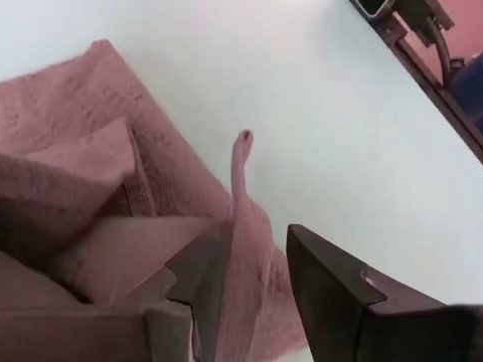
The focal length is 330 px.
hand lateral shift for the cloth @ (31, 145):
132 mm to the left.
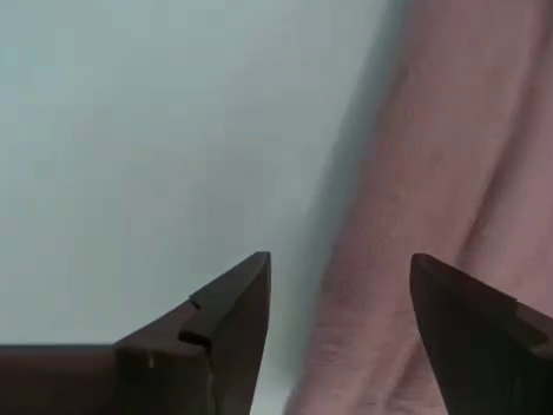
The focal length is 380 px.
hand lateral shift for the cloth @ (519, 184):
97 mm to the right.
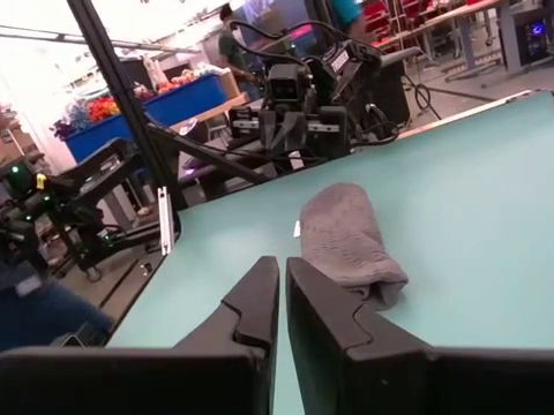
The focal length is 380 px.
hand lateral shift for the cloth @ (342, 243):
98 mm to the right.
